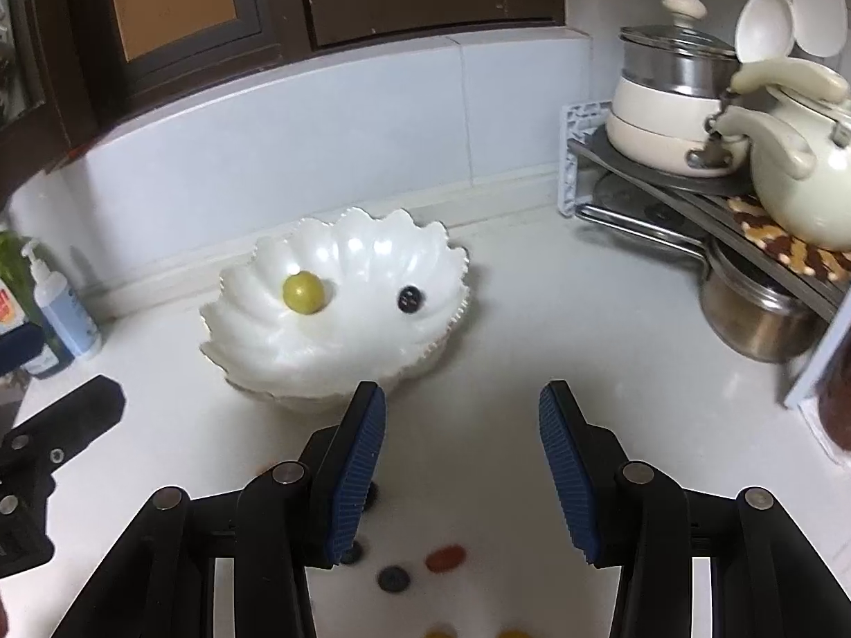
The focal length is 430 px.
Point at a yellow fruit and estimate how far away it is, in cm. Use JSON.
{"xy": [303, 292], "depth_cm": 44.0}
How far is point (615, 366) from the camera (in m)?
0.383
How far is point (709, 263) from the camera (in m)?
0.397
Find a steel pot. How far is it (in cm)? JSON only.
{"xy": [753, 314], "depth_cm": 33.7}
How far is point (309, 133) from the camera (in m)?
0.471
